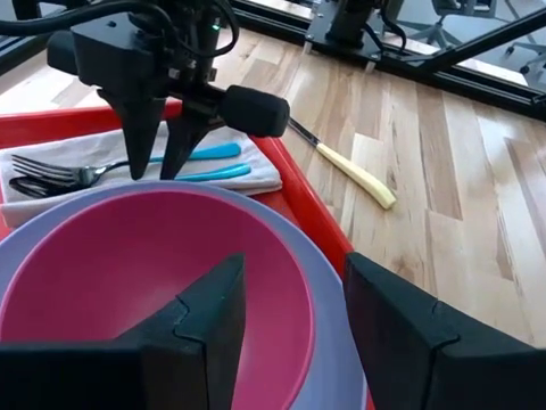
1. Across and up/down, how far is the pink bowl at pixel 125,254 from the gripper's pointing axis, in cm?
10.2 to the left, then 5.5 down
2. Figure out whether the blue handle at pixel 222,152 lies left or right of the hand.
left
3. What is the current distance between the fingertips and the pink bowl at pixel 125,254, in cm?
16.7
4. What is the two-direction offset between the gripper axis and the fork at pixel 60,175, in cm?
19.0 to the left, then 2.7 down
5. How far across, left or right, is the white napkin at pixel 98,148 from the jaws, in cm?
17.4 to the left
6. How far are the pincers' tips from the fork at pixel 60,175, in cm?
28.8
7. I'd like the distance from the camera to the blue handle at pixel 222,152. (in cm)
38.5
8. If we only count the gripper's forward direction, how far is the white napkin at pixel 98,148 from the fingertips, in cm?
25.9
